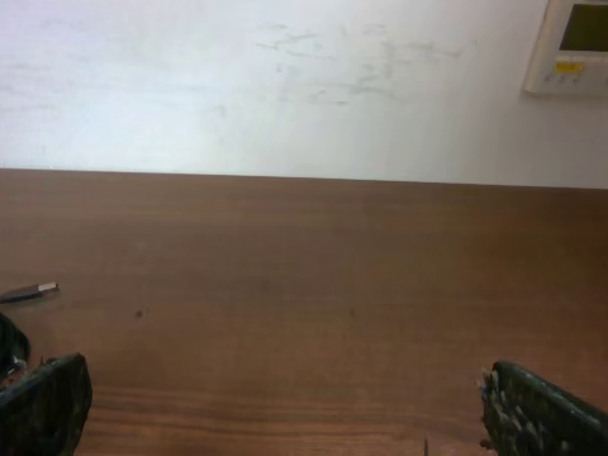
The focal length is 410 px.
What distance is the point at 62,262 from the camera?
0.41 metres

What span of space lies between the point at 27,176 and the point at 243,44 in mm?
364

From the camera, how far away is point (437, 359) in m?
0.33

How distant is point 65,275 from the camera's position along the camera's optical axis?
389 millimetres

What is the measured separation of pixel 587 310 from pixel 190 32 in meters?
0.54

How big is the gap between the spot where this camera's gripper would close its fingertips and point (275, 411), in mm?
203

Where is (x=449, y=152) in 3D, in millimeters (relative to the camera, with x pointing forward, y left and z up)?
(618, -215, 112)

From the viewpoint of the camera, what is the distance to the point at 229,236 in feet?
1.53

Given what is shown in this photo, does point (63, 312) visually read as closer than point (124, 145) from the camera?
Yes

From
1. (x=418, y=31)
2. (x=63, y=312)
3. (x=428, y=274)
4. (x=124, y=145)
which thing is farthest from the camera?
(x=124, y=145)

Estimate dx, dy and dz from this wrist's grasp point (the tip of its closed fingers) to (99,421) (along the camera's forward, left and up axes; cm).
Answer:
(16.7, 13.0, -9.1)

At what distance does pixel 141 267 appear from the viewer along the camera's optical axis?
1.333 feet

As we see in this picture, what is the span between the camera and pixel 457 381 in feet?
1.01

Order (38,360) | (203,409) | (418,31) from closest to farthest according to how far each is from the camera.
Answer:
1. (203,409)
2. (38,360)
3. (418,31)

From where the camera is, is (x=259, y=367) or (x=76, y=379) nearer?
(x=76, y=379)

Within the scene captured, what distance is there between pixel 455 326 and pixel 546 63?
1.321ft

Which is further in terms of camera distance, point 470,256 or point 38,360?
point 470,256

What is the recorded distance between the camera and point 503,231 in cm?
51.5

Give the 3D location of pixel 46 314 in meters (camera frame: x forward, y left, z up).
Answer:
(0.342, 0.220, -0.074)

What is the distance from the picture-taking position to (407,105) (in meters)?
0.58

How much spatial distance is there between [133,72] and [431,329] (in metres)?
0.49

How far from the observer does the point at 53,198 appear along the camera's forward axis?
1.719ft

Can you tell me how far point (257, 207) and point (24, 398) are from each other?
18.38 inches

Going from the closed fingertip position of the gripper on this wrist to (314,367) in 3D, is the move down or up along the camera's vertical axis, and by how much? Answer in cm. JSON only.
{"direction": "down", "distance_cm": 7.1}

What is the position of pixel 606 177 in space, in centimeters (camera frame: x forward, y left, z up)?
(64.7, -46.8, 7.8)

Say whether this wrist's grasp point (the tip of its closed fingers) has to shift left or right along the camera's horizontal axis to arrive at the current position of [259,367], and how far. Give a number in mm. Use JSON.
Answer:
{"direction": "left", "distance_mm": 31}
